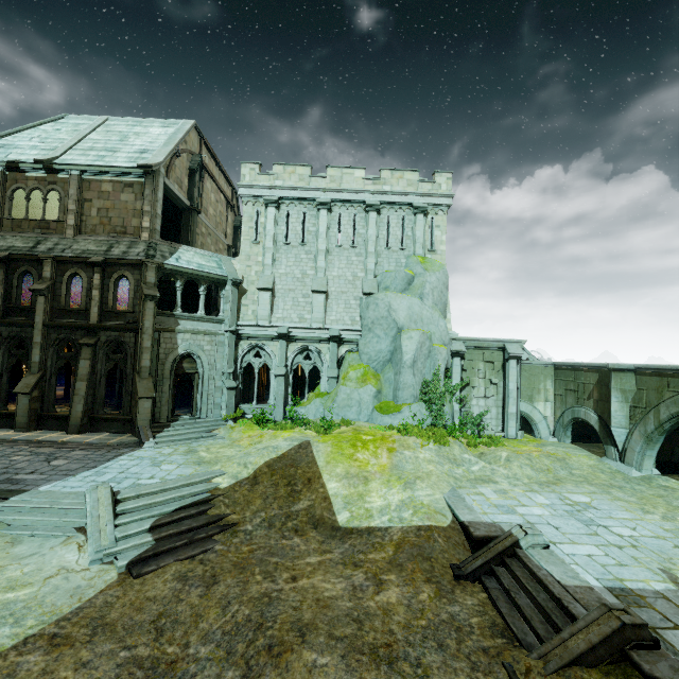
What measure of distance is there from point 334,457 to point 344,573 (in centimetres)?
522

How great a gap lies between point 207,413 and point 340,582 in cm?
1422

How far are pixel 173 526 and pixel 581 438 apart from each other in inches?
876

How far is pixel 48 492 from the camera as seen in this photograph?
10.8 m

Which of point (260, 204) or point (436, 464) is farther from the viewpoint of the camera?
point (260, 204)

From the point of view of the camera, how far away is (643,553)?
8.84 meters

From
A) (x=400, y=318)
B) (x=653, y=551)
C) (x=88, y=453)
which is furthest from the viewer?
(x=400, y=318)

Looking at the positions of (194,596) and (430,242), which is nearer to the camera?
(194,596)

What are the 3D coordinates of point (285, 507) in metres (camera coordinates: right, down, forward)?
(-1.85, 5.81, 11.73)

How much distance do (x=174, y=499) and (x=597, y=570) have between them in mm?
11990

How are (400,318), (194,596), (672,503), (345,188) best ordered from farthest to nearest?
(345,188), (400,318), (672,503), (194,596)

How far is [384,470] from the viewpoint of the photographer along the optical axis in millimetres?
13586

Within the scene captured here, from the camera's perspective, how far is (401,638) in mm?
6891

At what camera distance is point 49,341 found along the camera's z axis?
17.7 meters

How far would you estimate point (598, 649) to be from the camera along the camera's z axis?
19.2ft

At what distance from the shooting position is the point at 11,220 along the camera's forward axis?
762 inches

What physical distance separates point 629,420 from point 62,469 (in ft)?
79.9

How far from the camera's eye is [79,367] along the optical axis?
56.6 feet

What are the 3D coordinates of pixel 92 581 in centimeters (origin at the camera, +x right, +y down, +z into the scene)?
(-591, 581, 814)

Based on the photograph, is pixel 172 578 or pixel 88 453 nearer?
pixel 172 578

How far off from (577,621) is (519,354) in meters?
16.3

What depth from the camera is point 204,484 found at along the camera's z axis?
12312mm

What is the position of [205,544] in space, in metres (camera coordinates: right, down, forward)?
(-3.90, 5.97, 9.88)
